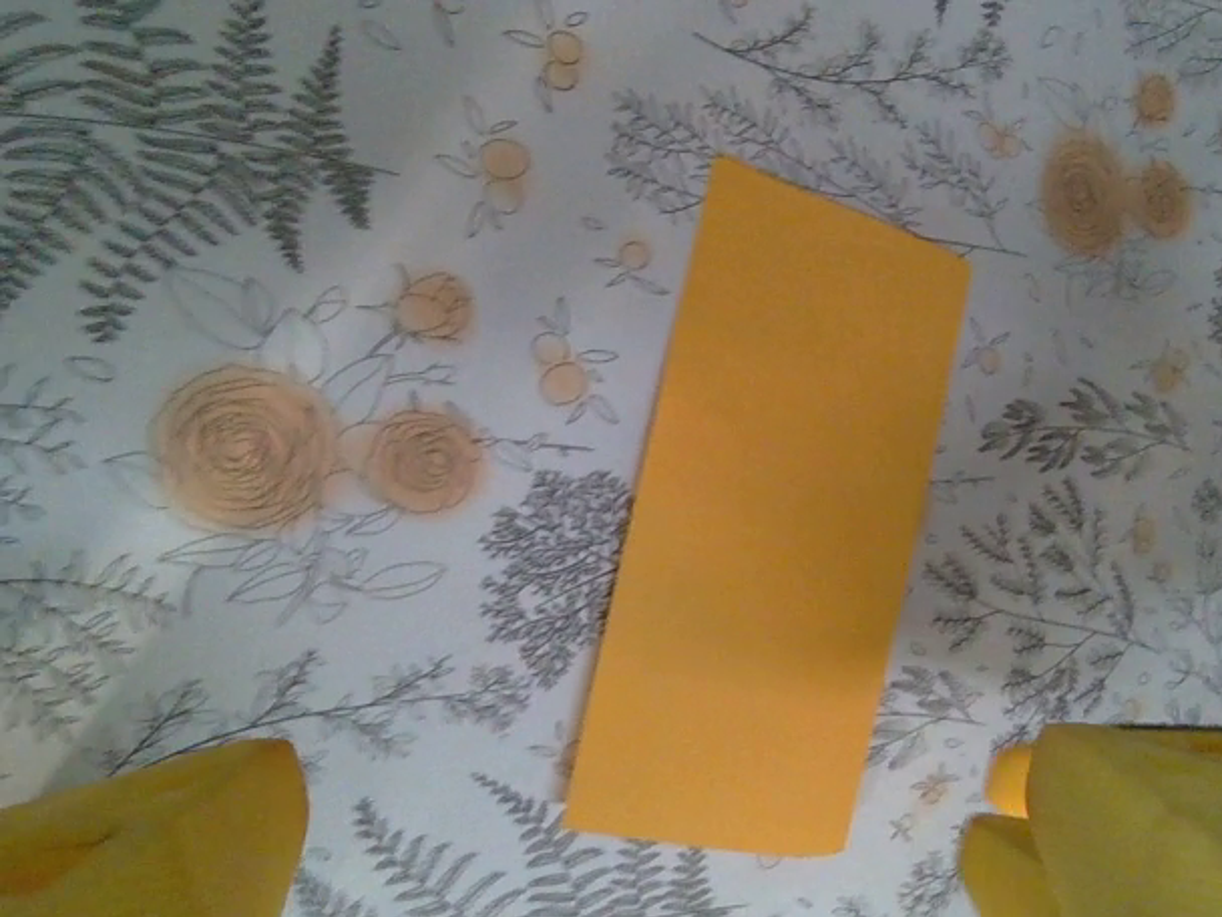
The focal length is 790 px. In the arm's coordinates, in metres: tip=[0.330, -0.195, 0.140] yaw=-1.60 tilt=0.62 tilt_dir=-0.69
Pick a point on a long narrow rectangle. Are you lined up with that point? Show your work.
Long narrow rectangle: at (774, 513)
Where the gripper would land if it went straight down: (476, 628)
Error right in the image ≈ 0.090 m
Error up in the image ≈ 0.029 m
Image right, in the arm's axes = (cos(yaw), sin(yaw)) = (cos(-1.60), sin(-1.60)) = (-0.029, -1.000)
Image up, in the arm's axes = (-sin(yaw), cos(yaw)) = (1.000, -0.029)
Move = error right · image right + error up · image up = 0.090 · (-0.029, -1.000) + 0.029 · (1.000, -0.029) = (0.026, -0.091) m
New position = tip + move = (0.330, -0.195) + (0.026, -0.091) = (0.356, -0.286) m
Length of the move = √(0.026² + (-0.091)²) = 0.095 m
Lined up (within 0.02 m)? 0.095 ≥ 0.02, so no
